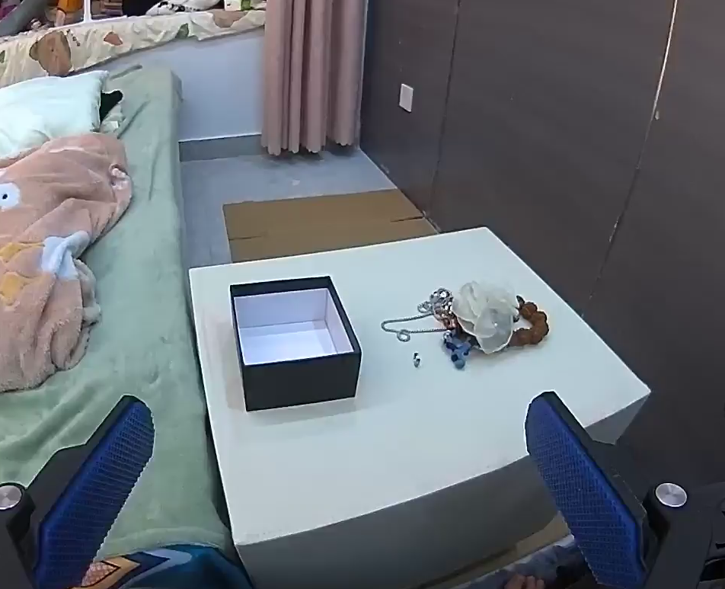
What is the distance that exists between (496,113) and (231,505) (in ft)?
3.80

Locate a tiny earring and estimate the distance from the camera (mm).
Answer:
[416,360], 484 mm

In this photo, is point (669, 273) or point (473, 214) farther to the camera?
point (473, 214)

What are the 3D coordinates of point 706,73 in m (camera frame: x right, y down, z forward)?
(0.596, -0.362, 0.574)

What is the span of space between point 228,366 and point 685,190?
2.603 ft

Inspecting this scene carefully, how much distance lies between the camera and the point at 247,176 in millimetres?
1830

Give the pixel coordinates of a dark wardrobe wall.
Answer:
[678, 83]

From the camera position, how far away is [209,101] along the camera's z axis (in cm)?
180.0

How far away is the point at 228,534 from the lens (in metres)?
0.33

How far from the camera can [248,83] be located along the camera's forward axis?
5.949 feet

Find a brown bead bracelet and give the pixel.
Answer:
(534,322)

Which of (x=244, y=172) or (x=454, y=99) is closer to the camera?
(x=454, y=99)

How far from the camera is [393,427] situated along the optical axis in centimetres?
41.7

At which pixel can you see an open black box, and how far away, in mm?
(295,341), 492 mm

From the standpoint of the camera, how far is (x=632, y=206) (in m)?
0.81

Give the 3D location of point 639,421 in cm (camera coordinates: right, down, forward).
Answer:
(59.2, 27.7, 85.2)

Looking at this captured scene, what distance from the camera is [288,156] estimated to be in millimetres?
2015

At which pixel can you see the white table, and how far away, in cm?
(398,450), 39.5 cm

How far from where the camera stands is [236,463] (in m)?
0.37

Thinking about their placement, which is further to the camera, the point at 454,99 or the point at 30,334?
the point at 454,99

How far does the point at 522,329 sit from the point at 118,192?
2.148 ft

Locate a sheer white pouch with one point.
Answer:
(484, 316)

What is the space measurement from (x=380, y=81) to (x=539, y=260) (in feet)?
3.66
